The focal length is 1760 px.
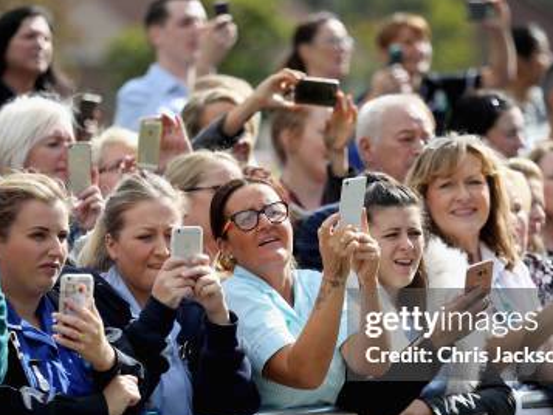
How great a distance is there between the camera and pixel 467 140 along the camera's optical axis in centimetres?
728

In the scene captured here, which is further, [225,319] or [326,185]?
[326,185]

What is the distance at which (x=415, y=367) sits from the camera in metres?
6.17

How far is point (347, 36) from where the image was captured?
10940 mm

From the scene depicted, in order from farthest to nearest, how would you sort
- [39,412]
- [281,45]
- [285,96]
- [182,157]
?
1. [281,45]
2. [285,96]
3. [182,157]
4. [39,412]

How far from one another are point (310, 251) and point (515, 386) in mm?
974

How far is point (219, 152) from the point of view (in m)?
7.23

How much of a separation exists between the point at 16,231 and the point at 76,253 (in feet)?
3.40

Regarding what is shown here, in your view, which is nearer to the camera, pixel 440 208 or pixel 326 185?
pixel 440 208

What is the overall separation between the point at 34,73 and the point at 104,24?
6871 cm

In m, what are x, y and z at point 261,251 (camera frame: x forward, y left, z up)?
(6.22, 0.05, -0.16)

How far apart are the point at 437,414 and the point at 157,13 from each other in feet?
16.0

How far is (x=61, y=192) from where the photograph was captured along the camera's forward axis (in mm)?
6030

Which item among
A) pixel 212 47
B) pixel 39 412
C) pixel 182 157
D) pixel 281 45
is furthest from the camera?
pixel 281 45

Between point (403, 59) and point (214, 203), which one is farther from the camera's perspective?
point (403, 59)

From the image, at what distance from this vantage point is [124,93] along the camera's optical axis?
33.9ft

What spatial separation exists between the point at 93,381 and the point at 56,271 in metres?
0.47

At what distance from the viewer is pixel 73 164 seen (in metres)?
7.01

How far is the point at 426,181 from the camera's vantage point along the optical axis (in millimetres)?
7226

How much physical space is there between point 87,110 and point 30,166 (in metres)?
1.20

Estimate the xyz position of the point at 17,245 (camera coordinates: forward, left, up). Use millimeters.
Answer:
(5840, 859, -126)

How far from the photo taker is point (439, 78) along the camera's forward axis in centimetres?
1158

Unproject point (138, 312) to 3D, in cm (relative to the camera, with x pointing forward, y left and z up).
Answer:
(622, 49, -37)
